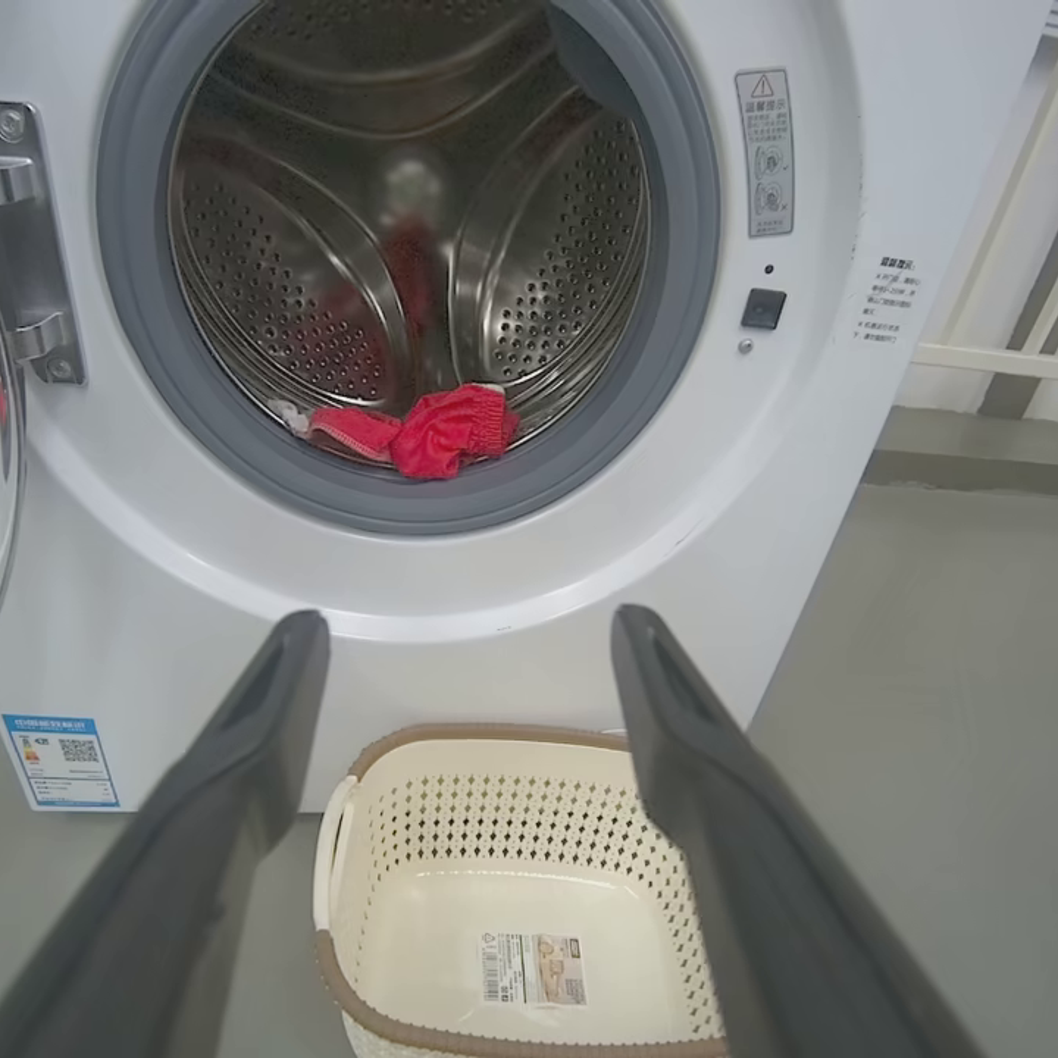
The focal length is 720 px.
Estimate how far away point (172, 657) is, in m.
0.512
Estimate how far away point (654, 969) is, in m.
0.564
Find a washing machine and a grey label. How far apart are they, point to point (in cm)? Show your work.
Washing machine: at (46, 229), depth: about 36.4 cm
Grey label: at (757, 83), depth: about 35.7 cm
Offset across the image: about 37.6 cm
Depth offset = 36.4 - 35.7 = 0.7 cm
Distance = sqrt(offset across the image^2 + depth offset^2) = sqrt(37.6^2 + 0.7^2) = 37.6 cm
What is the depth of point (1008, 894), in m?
0.656
